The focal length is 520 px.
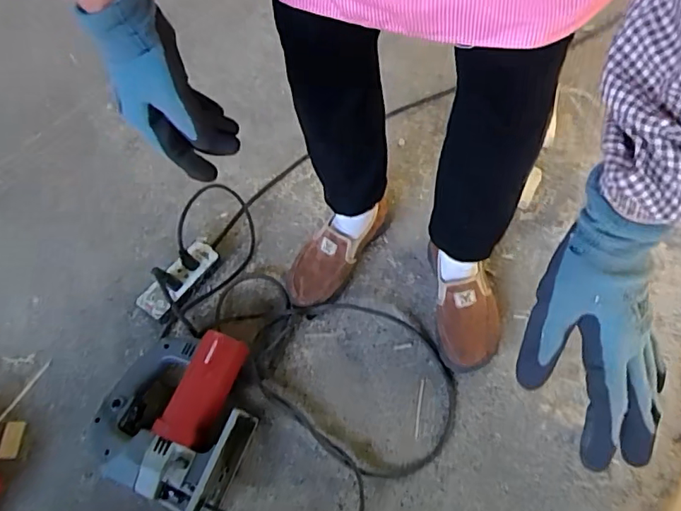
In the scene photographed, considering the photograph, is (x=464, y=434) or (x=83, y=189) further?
(x=83, y=189)

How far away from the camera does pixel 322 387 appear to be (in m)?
0.765

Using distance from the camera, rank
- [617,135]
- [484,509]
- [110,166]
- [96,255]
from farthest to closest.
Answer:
[110,166] → [96,255] → [484,509] → [617,135]

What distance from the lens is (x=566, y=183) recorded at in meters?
0.893

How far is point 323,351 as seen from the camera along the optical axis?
79.1 cm

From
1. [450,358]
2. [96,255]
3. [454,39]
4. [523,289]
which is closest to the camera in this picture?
[454,39]

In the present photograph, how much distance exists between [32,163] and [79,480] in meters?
0.610

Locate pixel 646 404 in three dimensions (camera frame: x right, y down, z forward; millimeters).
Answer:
(199, 97, 326)

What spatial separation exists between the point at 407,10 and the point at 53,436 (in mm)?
725

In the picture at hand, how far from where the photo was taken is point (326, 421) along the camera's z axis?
73.8cm

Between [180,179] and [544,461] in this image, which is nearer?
[544,461]

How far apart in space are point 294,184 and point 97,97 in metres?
0.517

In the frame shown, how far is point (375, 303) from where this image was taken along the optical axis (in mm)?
823

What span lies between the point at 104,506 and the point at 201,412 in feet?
0.585

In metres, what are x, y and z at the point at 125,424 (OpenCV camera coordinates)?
(-0.288, 0.229, 0.716)

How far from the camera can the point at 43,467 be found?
0.730 meters

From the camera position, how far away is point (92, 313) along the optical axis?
2.809 ft

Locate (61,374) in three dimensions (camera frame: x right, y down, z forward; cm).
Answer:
(-41.7, 18.0, 80.6)

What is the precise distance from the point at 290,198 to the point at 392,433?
0.440 meters

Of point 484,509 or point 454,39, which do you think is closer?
point 454,39

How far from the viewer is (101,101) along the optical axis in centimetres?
113.8

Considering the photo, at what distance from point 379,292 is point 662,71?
1.994 feet

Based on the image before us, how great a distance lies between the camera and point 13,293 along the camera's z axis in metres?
0.869
